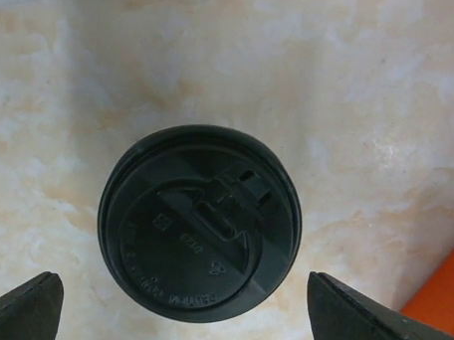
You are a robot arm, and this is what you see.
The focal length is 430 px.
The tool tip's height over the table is 15.2 cm.
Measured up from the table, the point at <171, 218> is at 11.9 cm.
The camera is 28.8 cm above the table.
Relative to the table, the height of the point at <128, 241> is 11.9 cm.
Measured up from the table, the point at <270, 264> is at 11.8 cm.
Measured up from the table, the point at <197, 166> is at 11.9 cm.
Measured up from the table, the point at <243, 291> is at 11.8 cm.
